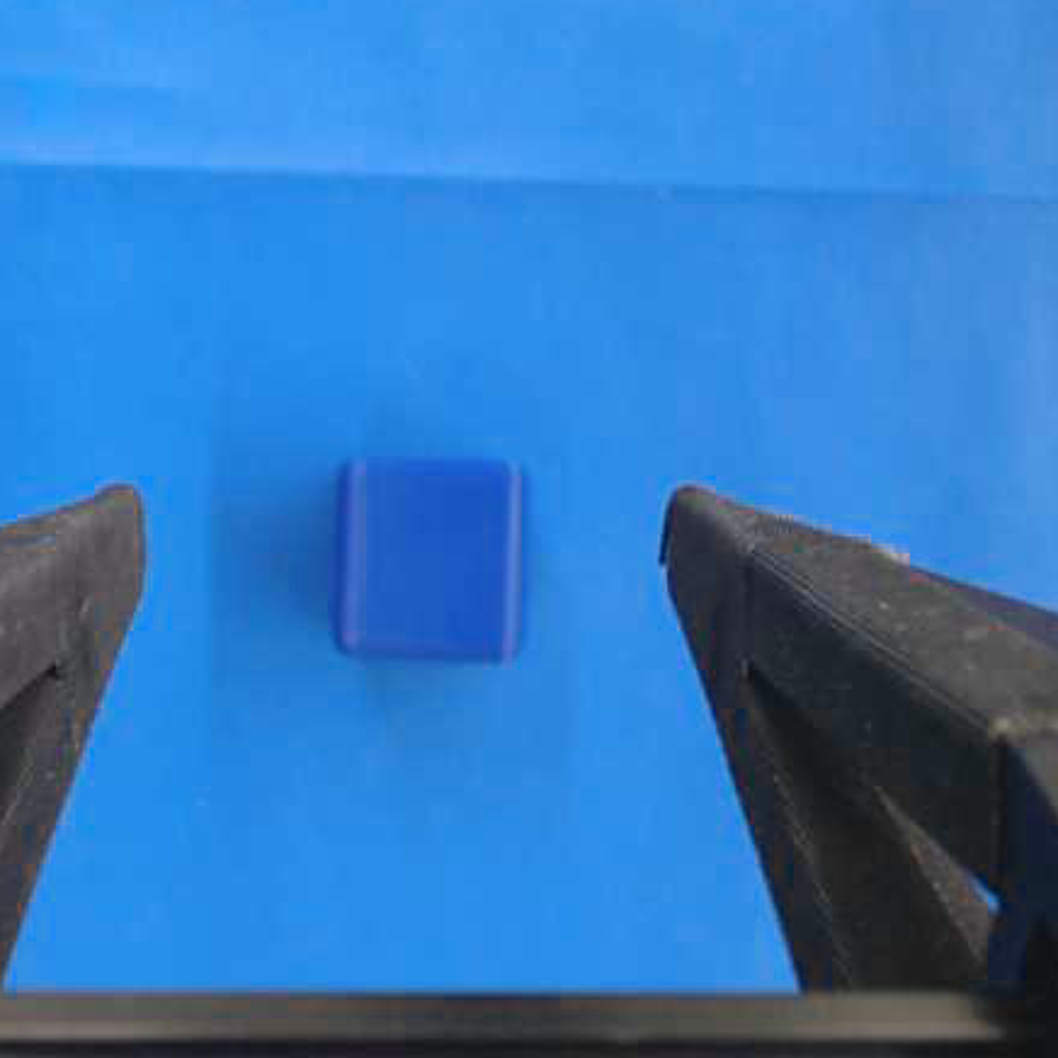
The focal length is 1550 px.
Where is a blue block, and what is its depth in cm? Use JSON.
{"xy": [430, 561], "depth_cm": 31.2}
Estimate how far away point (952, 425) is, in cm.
35.6
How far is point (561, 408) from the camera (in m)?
0.356
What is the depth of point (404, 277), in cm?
35.8
